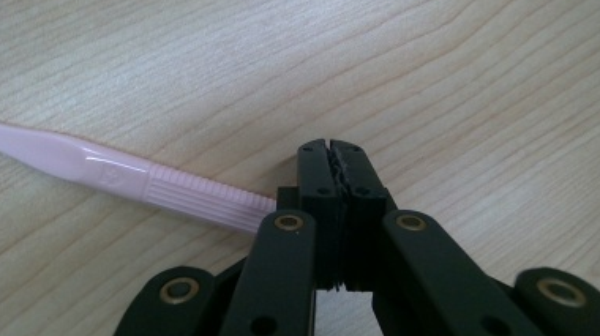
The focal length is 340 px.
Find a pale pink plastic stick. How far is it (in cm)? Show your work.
Location: (90, 164)
Edges: (107, 192), (119, 152)
Span in pixels = sqrt((119 - 107)^2 + (192 - 152)^2) = 42 px
Actual span ≈ 1.2 cm
Depth = focal length * actual span / span in pixels = 340 * 1.2 / 42 = 9.7 cm
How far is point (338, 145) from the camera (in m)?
0.109
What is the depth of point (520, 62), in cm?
12.5
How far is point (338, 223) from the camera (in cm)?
8.0
